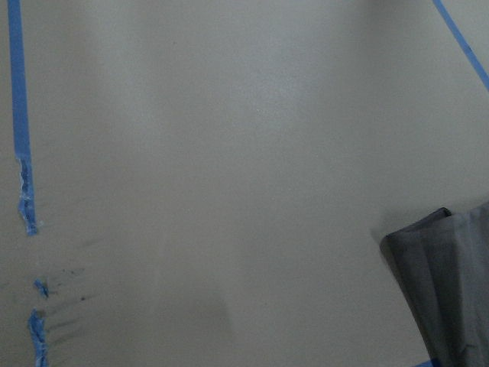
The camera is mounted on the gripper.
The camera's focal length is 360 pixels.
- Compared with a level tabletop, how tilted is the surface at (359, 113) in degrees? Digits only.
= 0
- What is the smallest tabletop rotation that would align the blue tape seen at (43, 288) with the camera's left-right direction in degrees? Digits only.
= 49
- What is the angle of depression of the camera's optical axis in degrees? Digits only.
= 66
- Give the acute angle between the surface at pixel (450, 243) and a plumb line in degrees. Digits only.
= 88
